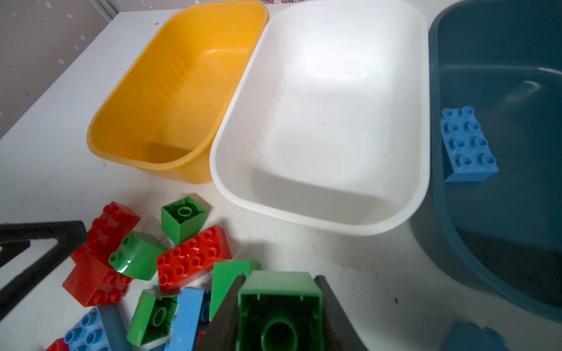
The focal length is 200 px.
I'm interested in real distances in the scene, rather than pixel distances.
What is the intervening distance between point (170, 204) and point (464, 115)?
29.5cm

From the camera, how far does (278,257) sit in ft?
0.61

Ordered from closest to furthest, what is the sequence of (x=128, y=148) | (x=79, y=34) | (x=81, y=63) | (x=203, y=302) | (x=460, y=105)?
1. (x=203, y=302)
2. (x=460, y=105)
3. (x=128, y=148)
4. (x=81, y=63)
5. (x=79, y=34)

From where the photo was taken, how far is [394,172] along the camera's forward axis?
17.4 centimetres

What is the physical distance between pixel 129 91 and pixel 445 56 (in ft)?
1.23

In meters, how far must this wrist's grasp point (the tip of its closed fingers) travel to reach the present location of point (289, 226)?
0.10

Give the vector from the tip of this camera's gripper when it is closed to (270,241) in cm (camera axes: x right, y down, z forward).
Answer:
(-0.9, 1.3, 10.0)

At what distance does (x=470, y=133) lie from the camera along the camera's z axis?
17.5 cm

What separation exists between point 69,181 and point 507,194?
0.51 m

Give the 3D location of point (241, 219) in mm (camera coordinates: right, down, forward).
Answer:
(-41, 47, 209)

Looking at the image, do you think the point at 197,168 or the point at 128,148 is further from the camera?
the point at 128,148

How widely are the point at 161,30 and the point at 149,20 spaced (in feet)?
0.84

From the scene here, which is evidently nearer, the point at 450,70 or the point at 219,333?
the point at 219,333

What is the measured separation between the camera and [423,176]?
126mm

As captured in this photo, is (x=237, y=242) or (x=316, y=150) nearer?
(x=237, y=242)

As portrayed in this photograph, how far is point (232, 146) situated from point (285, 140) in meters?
0.07

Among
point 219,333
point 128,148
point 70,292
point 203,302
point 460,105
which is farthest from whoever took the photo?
point 128,148

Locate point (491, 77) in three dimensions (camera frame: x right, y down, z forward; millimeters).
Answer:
(229, -97, 214)

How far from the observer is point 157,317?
17.3 centimetres

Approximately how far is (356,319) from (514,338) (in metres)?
0.10

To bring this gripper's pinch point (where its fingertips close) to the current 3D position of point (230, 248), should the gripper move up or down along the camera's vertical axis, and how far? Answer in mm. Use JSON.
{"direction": "down", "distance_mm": 22}

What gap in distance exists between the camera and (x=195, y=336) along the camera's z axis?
148mm

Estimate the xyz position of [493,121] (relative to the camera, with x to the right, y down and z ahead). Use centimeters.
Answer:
(21.2, -4.7, 19.5)

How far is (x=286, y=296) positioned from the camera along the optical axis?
7.7 cm

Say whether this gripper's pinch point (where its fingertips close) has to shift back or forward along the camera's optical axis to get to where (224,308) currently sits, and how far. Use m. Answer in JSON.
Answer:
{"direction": "back", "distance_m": 0.023}

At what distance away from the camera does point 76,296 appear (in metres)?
0.18

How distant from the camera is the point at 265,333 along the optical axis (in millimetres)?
72
